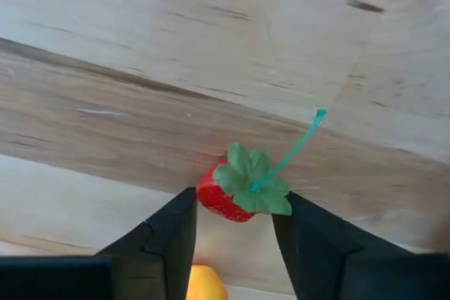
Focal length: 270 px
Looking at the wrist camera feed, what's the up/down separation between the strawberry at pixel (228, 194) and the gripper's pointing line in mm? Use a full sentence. In the gripper frame, the vertical correction needed to align with the strawberry at pixel (228, 194) is 12 millimeters up.
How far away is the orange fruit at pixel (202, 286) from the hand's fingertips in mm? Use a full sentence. From the end effector fingertips to the orange fruit at pixel (202, 286) it is 45 millimeters.
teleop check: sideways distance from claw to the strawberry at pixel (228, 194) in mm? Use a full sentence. The horizontal offset in the image from the tool tip to the strawberry at pixel (228, 194) is 5 millimeters to the left.
